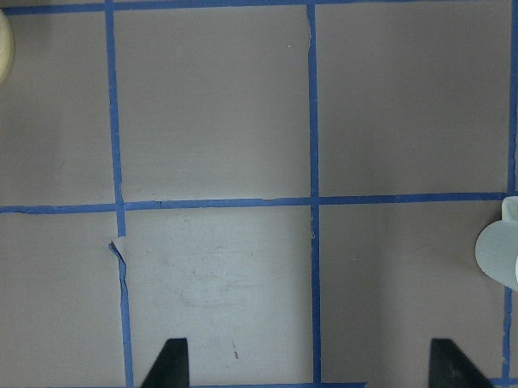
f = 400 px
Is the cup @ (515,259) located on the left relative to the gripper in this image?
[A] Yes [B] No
[B]
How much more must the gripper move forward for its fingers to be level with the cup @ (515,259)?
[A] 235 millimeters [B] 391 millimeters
[A]
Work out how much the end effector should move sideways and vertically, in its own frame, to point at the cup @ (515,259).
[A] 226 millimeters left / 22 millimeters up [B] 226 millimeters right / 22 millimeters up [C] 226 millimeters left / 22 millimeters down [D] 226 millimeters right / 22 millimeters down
[D]
